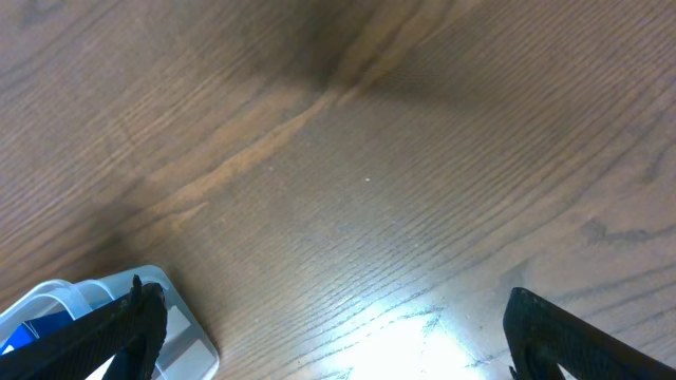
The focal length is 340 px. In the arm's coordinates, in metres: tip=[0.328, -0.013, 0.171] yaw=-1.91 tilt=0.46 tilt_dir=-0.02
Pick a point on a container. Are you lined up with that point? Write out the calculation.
Container: pixel (188, 355)
Where the gripper would land: (370, 234)
Gap right in the picture ~ -0.143 m
Gap up in the picture ~ -0.097 m
Picture right, in the arm's axes = (cos(yaw), sin(yaw)) = (cos(-1.91), sin(-1.91)) = (-0.333, -0.943)
Picture up, in the arm's axes = (-sin(yaw), cos(yaw)) = (0.943, -0.333)
Move = gap right * picture right + gap up * picture up = -0.143 * (-0.333, -0.943) + (-0.097) * (0.943, -0.333) = (-0.044, 0.167) m
New position = tip + move = (0.328, -0.013) + (-0.044, 0.167) = (0.284, 0.154) m
Distance to move = sqrt((-0.044)**2 + 0.167**2) = 0.173 m
Lined up (within 0.02 m)? 0.173 >= 0.02, so no
